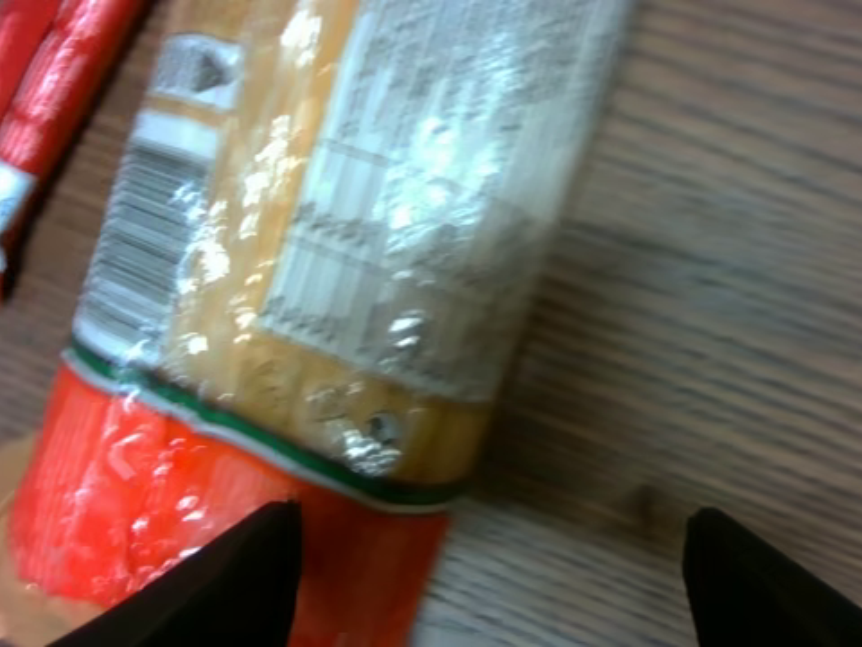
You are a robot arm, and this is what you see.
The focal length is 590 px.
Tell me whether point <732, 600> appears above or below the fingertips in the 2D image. below
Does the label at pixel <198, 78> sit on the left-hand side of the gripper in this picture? yes
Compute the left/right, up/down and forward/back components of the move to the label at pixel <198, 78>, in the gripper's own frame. left: 5.1 cm, up: 6.8 cm and forward: 3.4 cm
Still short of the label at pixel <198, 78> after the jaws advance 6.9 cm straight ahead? no
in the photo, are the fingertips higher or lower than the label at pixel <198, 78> lower
